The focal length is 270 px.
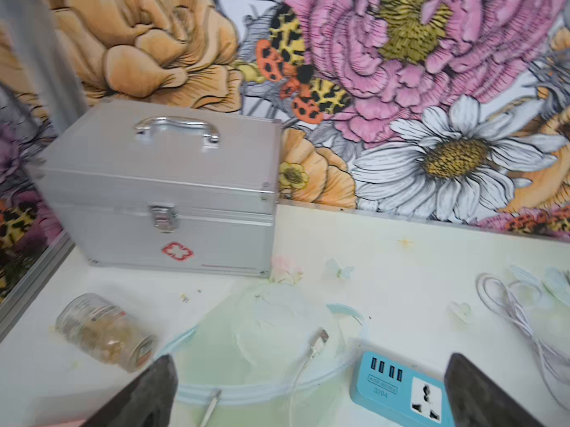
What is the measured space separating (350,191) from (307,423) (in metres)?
0.360

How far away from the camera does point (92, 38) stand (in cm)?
39.8

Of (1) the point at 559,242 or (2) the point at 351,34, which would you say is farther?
(1) the point at 559,242

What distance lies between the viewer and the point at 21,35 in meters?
0.373

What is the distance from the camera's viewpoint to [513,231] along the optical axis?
21.57 inches

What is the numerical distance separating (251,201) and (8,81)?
0.342 metres

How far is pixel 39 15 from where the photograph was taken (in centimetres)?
37.7

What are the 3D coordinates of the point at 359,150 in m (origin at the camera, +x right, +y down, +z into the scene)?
(0.131, -0.102, 0.466)

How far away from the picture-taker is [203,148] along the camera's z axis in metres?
0.342

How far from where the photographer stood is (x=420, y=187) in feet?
1.645

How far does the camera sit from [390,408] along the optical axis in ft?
0.966

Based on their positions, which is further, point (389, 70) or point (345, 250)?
point (345, 250)

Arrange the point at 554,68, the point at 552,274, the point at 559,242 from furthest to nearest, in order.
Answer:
the point at 559,242
the point at 552,274
the point at 554,68

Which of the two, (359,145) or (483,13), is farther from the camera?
(359,145)

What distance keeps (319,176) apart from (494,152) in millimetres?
303

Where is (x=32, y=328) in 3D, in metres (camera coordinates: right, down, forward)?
(-0.290, 0.126, 0.353)

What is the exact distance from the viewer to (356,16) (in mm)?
340

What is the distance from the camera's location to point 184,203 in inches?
12.32

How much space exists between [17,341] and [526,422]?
18.26 inches

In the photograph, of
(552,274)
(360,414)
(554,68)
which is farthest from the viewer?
(552,274)

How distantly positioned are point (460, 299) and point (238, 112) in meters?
0.451

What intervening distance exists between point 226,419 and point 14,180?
0.399m

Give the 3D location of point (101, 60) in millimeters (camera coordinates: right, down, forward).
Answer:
(-251, -200, 416)
